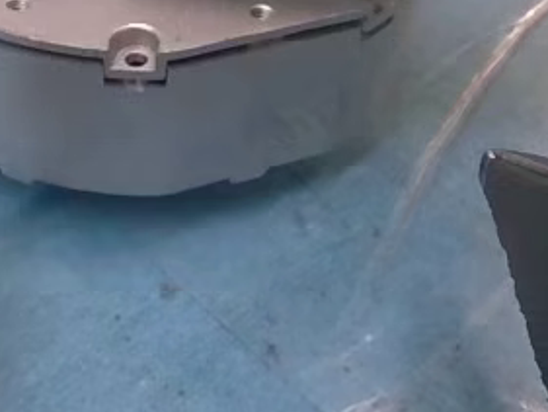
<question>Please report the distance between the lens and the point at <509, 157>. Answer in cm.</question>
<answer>The camera is 10.3 cm from the point at <509, 157>.</answer>
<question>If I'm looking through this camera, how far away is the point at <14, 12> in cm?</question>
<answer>About 9.0 cm.</answer>
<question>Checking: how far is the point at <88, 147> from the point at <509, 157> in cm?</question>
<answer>Approximately 5.4 cm.</answer>
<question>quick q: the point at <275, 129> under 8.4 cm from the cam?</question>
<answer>No.</answer>
